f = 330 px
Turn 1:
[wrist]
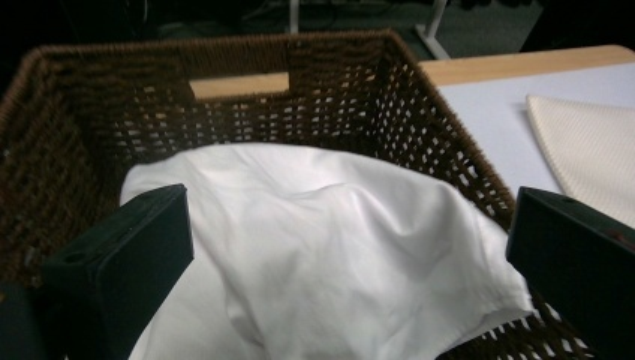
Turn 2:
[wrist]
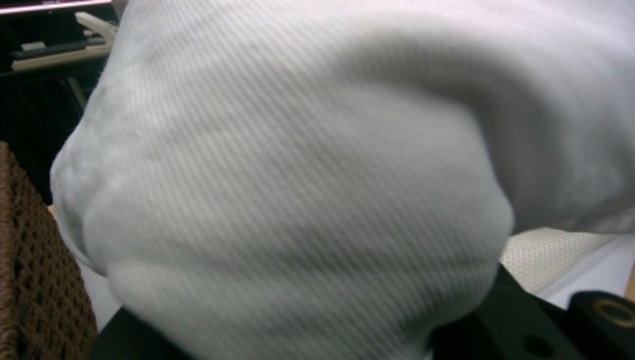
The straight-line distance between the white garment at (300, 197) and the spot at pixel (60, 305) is 21.1 centimeters.
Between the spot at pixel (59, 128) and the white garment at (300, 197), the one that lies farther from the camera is the spot at pixel (59, 128).
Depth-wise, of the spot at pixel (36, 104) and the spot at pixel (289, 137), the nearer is the spot at pixel (289, 137).
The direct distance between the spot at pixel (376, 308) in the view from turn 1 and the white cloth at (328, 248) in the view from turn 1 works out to 4.3 centimeters.
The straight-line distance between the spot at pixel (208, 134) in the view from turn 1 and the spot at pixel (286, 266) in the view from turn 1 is 16.7 centimeters.
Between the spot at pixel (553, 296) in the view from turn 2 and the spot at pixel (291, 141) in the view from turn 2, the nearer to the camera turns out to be the spot at pixel (291, 141) in the view from turn 2.
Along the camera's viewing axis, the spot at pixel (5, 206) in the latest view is 19.2 centimeters out.
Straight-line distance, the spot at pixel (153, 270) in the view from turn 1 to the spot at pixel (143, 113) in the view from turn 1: 22.7 centimeters.
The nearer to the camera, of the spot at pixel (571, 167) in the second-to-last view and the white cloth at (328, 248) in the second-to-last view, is the white cloth at (328, 248) in the second-to-last view.
